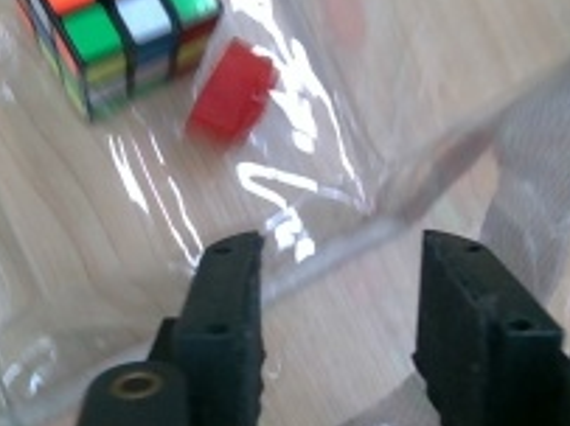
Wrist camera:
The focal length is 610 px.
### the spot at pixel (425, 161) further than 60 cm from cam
no

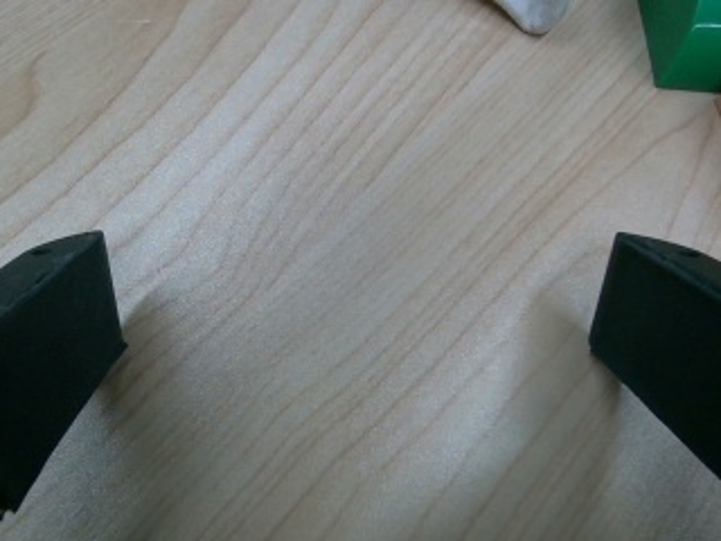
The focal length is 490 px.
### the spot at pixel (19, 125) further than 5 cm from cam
yes

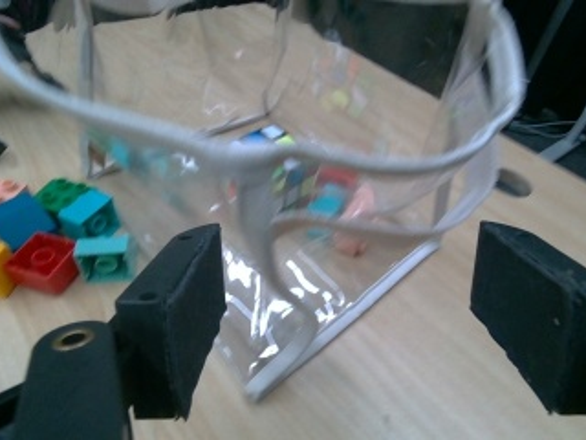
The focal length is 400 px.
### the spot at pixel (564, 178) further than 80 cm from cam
no

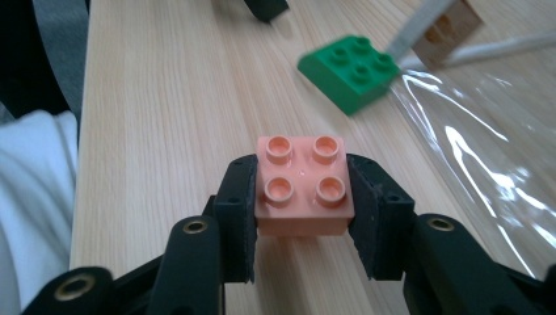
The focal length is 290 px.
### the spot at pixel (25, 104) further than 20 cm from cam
yes

